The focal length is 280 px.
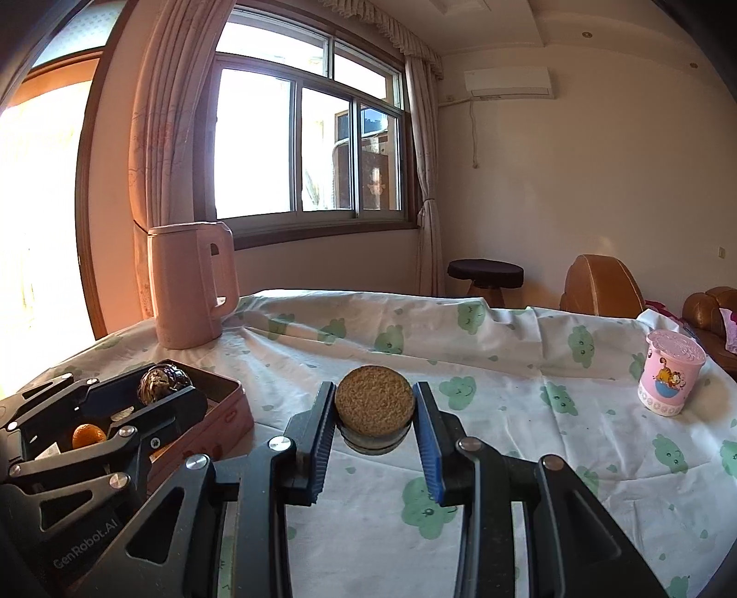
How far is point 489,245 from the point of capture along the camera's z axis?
228.3 centimetres

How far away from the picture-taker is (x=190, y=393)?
10.8 centimetres

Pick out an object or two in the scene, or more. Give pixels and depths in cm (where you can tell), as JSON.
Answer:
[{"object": "small cork-topped jar", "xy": [373, 410], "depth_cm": 10.2}, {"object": "clouded tablecloth", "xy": [530, 414], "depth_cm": 25.2}, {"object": "pink cup", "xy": [670, 377]}, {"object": "pink kettle", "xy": [191, 285], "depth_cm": 41.1}, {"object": "oranges", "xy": [88, 435]}]

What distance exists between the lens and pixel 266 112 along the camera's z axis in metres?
1.172

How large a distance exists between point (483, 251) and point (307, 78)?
1968 millimetres

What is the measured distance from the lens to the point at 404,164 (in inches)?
83.04

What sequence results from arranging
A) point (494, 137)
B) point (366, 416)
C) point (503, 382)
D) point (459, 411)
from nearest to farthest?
point (366, 416)
point (459, 411)
point (503, 382)
point (494, 137)

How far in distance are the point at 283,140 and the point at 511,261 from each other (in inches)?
78.22

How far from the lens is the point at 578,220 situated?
1738mm

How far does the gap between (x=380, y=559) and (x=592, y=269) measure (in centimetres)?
142.0

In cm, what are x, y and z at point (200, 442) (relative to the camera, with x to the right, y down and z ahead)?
(-14.3, 10.5, 18.8)

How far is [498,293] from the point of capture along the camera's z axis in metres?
2.008

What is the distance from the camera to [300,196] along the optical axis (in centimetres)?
145.6

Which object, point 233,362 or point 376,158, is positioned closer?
point 233,362

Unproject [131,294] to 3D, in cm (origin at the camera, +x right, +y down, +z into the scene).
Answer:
(-93.8, -8.9, 80.3)

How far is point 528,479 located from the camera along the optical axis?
63mm

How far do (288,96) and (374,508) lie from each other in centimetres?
184.8

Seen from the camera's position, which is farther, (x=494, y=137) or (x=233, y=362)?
(x=494, y=137)
